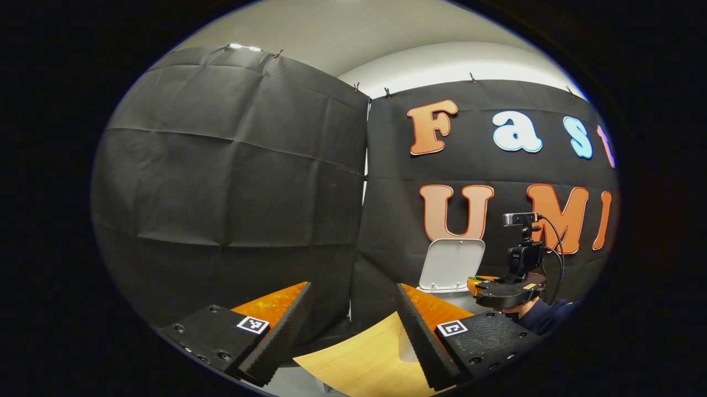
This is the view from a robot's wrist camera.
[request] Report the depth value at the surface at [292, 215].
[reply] around 65.3 centimetres
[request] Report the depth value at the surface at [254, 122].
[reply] around 52.4 centimetres
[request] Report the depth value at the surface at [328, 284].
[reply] around 78.5 centimetres
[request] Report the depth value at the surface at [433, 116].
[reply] around 79.3 centimetres
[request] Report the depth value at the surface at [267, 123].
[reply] around 56.5 centimetres
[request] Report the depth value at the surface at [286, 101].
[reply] around 61.7 centimetres
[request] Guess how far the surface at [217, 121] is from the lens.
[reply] around 41.8 centimetres
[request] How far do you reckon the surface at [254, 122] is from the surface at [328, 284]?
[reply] around 88.0 centimetres
